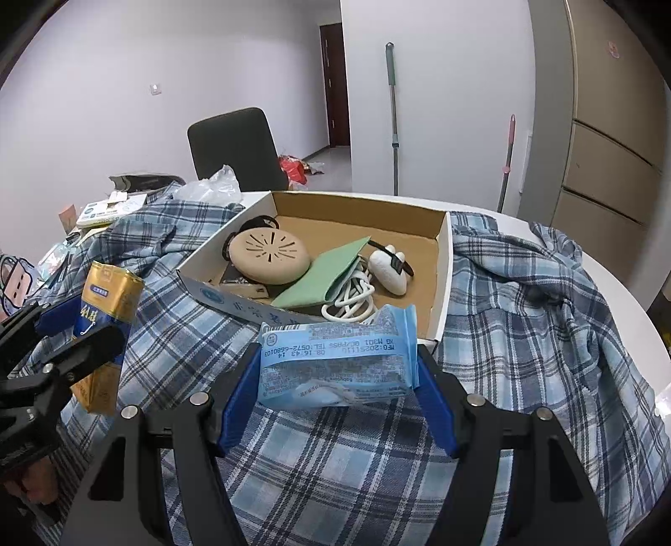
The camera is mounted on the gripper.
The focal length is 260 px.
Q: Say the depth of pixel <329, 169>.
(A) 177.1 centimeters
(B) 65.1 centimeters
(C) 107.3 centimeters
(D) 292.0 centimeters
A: D
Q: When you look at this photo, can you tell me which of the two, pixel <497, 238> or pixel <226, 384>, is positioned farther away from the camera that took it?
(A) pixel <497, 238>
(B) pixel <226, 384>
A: A
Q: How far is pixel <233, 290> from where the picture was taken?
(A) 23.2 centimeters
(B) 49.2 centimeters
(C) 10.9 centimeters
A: A
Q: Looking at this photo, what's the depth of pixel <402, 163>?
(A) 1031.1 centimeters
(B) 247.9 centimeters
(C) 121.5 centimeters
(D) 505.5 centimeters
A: C
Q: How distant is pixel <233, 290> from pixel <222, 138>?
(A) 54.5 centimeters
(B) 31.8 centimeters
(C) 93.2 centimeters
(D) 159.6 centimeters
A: C
